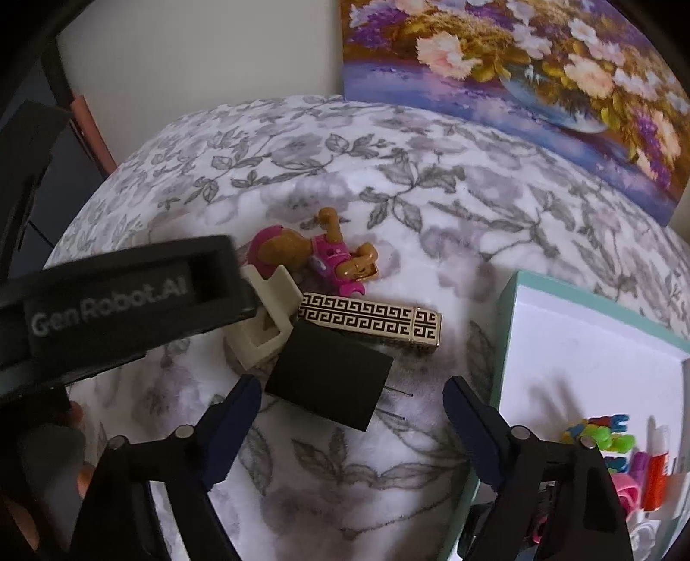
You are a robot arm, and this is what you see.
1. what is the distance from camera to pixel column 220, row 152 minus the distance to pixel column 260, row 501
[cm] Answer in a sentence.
The depth offset of pixel column 220, row 152 relative to pixel column 260, row 501 is 17.3 cm.
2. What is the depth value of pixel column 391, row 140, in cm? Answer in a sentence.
The estimated depth of pixel column 391, row 140 from the camera is 25.3 cm.
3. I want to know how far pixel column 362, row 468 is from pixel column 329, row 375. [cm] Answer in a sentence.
The 3D distance between pixel column 362, row 468 and pixel column 329, row 375 comes to 5.6 cm.
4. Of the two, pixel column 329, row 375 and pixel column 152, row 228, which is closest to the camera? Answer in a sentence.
Weighing pixel column 329, row 375 against pixel column 152, row 228 for camera distance, the nearer is pixel column 329, row 375.
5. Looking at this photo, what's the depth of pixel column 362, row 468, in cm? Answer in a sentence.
Relative to the camera, pixel column 362, row 468 sits at a depth of 12.0 cm.
